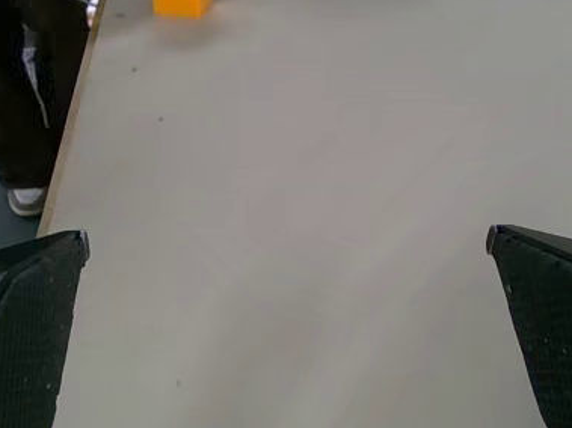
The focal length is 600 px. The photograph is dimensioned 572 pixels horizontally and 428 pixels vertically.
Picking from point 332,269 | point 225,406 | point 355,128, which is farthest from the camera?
point 355,128

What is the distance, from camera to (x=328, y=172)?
25.8 centimetres

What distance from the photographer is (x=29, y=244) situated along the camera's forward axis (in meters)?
0.086

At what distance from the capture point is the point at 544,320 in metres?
0.087

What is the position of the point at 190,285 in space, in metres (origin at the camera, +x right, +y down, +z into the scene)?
(-0.033, 0.025, 0.206)

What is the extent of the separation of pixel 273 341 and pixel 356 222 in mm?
66

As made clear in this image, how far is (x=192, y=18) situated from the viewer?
0.371 metres

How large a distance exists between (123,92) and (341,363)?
0.191 metres

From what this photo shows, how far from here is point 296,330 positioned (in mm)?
193

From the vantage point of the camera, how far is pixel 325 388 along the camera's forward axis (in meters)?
0.178

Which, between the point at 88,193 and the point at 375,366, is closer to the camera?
the point at 375,366

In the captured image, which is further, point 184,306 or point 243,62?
point 243,62

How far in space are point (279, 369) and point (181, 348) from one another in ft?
0.103

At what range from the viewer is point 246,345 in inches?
7.42

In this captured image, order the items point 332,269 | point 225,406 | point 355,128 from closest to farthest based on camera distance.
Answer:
point 225,406
point 332,269
point 355,128

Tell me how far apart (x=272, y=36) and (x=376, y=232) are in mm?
177

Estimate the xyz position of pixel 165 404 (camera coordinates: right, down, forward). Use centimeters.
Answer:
(-3.5, 5.5, 17.2)

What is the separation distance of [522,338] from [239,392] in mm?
101

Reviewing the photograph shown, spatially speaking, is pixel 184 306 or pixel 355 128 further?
pixel 355 128

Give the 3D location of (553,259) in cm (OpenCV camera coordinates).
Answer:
(3.8, 0.6, 8.5)

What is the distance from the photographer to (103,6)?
38.5 cm

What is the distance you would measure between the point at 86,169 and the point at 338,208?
0.110 meters

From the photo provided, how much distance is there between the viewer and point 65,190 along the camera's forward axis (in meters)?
0.244
